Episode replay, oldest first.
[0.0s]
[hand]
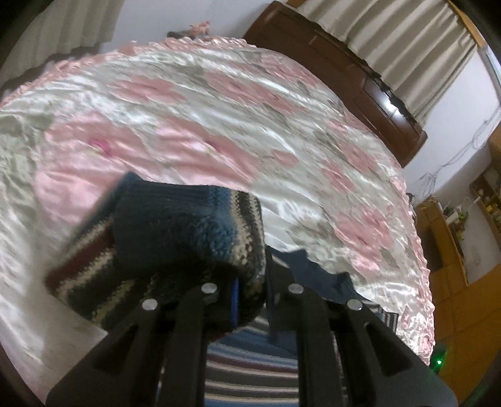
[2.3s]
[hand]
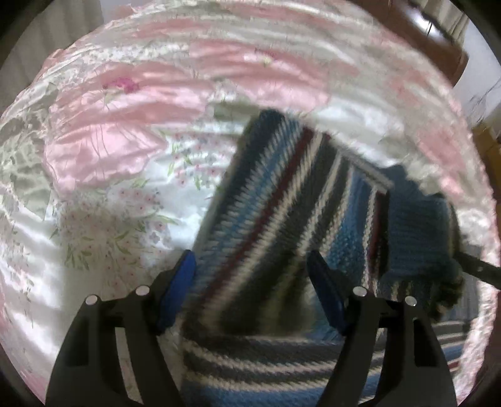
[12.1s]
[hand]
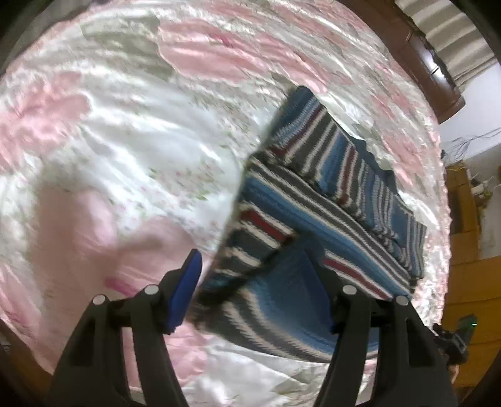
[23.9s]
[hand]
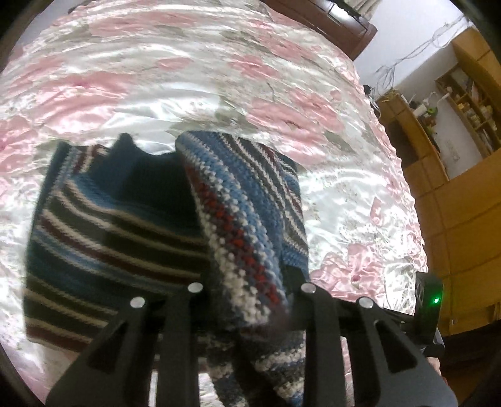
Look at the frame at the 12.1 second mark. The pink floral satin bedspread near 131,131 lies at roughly 15.5 cm from the camera.
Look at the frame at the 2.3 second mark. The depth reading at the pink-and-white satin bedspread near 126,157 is 12.7 cm.
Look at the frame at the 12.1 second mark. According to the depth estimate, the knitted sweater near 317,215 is 24.1 cm from the camera.
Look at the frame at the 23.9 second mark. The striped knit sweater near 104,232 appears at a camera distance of 15.0 cm.
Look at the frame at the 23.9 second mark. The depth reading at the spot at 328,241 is 33.3 cm.
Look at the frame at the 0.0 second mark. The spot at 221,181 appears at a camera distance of 30.8 cm.
